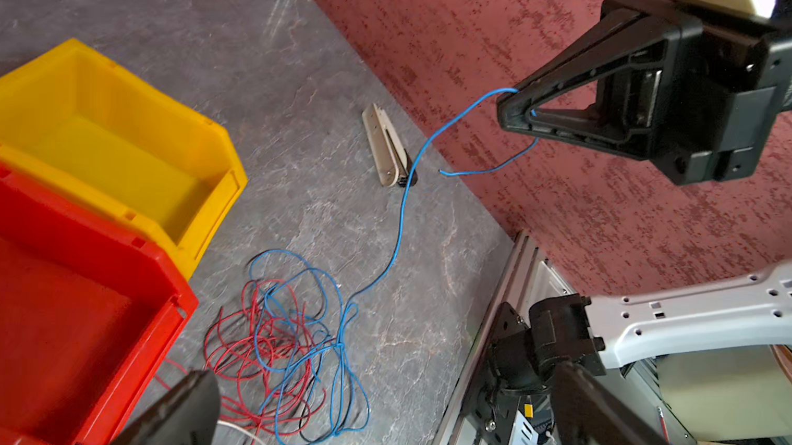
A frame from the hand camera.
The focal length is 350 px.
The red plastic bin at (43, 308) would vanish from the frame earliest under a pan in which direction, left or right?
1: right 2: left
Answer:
1
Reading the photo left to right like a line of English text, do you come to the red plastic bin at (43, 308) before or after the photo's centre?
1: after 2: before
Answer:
2
